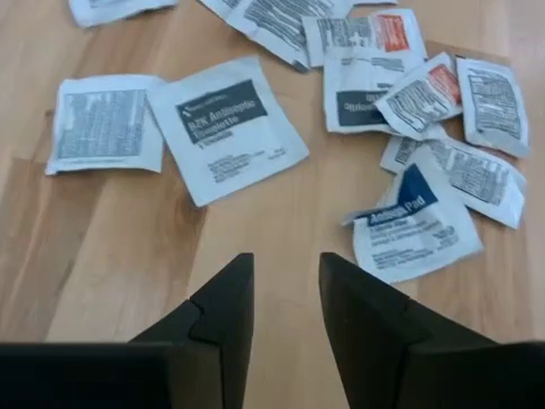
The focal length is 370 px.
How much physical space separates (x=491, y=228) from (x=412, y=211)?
0.04 m

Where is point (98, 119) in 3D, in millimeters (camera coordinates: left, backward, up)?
(74, -153, 36)

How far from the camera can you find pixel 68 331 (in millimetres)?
123

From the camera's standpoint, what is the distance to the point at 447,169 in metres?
0.16

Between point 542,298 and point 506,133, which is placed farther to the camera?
point 506,133

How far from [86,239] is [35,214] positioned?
0.076 feet

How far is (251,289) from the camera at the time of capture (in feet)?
0.28

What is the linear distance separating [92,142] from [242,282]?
0.340ft

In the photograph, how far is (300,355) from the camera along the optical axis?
0.423 ft

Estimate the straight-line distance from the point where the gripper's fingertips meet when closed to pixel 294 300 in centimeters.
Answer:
3.1

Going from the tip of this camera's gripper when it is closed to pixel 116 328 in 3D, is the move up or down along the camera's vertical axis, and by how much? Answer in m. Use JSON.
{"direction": "down", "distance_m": 0.023}

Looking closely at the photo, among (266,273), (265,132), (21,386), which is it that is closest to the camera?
(21,386)

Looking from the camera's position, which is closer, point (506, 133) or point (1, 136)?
point (1, 136)

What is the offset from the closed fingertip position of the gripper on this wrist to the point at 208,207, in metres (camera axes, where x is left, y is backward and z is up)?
(0.031, -0.036, 0.019)

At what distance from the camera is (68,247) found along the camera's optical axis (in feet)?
0.44

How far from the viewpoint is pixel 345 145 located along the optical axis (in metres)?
0.16

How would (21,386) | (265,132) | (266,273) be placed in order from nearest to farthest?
(21,386)
(266,273)
(265,132)

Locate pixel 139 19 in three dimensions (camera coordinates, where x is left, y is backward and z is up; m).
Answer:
(0.066, -0.179, 0.092)

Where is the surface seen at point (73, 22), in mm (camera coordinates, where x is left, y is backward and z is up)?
(97, -174, 89)

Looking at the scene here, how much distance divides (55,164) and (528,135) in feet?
0.70

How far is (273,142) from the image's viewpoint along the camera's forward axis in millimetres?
159

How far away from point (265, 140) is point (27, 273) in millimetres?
105

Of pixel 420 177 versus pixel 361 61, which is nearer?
pixel 420 177

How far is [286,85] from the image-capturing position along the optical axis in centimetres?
17.3

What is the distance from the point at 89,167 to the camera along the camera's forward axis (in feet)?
0.47

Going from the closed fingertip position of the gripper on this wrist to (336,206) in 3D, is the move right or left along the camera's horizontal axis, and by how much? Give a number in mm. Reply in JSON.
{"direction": "right", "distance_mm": 21}

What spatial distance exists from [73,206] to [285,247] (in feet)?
0.28
